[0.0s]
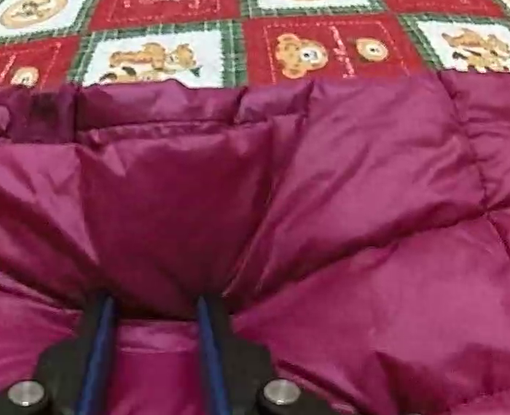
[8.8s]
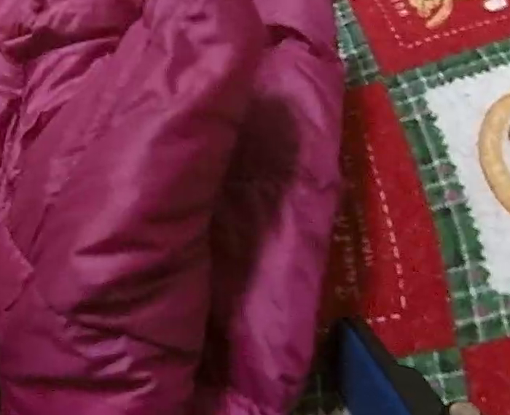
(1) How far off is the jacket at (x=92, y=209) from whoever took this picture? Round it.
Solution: 7 centimeters
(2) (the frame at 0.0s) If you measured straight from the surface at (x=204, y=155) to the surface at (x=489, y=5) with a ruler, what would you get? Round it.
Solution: 28 centimeters
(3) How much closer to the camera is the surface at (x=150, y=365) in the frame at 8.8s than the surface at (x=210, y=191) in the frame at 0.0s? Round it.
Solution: 4 centimeters
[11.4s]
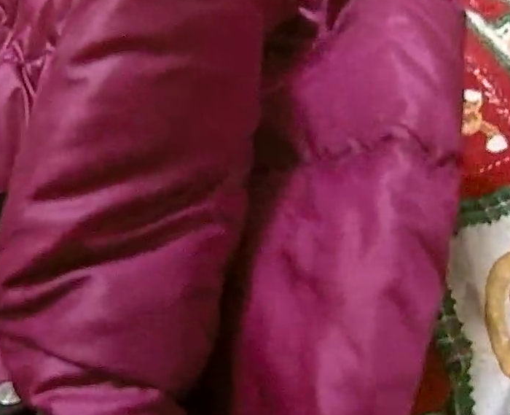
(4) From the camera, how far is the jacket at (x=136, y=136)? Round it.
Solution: 7 centimeters
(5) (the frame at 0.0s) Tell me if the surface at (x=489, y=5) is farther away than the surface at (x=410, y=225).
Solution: Yep
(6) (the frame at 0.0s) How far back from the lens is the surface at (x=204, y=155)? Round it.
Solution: 12 centimeters
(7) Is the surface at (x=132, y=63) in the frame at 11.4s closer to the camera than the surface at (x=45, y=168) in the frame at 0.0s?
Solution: Yep
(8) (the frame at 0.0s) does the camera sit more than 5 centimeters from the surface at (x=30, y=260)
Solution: Yep
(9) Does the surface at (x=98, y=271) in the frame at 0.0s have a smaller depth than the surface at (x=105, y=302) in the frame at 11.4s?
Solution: Nope
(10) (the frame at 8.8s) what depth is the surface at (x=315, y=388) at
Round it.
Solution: 11 centimeters
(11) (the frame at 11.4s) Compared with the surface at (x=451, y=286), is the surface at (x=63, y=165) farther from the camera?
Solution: Nope
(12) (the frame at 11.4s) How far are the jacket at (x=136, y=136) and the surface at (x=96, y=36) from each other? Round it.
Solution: 2 centimeters
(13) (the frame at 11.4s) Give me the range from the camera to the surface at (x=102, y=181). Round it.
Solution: 7 centimeters
